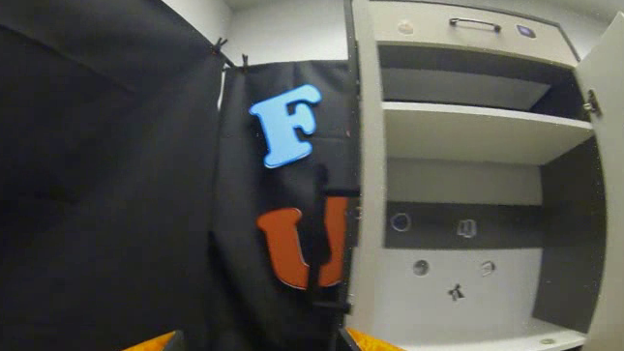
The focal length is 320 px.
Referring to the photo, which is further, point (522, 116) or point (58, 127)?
point (58, 127)

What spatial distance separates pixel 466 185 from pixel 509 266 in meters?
0.246

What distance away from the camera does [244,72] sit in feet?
3.903

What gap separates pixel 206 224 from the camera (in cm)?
97.6

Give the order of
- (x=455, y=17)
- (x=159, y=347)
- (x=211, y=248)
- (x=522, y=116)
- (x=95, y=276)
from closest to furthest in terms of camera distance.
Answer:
(x=159, y=347) < (x=522, y=116) < (x=455, y=17) < (x=95, y=276) < (x=211, y=248)

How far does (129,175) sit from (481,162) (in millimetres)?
869

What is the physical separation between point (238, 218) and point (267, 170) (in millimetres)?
212

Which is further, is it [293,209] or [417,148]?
[293,209]

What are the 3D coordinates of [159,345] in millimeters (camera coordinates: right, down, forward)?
(-67, 87, 109)

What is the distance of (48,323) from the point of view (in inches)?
17.43

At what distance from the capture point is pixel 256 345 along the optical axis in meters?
0.953

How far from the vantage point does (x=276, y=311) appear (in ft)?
3.161

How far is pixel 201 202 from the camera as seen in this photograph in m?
0.966

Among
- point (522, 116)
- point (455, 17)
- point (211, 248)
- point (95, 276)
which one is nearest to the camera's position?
point (522, 116)

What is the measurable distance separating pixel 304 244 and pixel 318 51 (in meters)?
1.148

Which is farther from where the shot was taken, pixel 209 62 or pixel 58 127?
pixel 209 62

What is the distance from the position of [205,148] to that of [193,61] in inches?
13.75

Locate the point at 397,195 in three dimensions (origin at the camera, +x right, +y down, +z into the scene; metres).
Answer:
(0.191, 0.049, 0.681)

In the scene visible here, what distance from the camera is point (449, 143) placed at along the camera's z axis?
0.582m

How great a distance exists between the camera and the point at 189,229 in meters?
0.901

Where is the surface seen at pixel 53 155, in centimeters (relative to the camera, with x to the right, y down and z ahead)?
(-55.6, -6.5, 51.1)

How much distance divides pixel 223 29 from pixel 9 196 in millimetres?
1656

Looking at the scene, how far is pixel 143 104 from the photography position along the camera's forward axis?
75.7 centimetres
